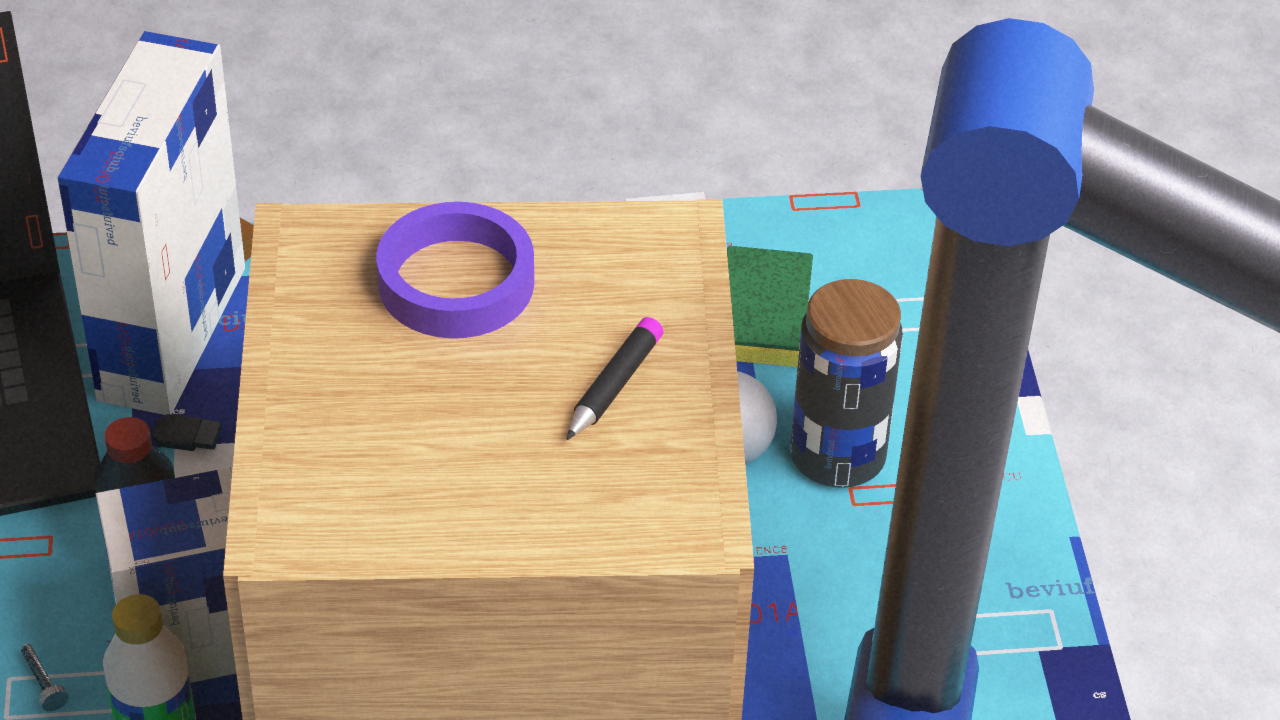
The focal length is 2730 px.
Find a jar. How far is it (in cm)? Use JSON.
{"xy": [846, 382], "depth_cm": 191.5}
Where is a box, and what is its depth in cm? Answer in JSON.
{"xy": [154, 221], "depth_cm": 191.8}
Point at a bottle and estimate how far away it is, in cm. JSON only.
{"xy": [146, 665], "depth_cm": 172.0}
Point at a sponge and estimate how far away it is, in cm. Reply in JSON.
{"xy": [768, 303], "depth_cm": 209.9}
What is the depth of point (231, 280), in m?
2.118
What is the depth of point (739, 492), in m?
1.590
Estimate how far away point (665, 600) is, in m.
1.563
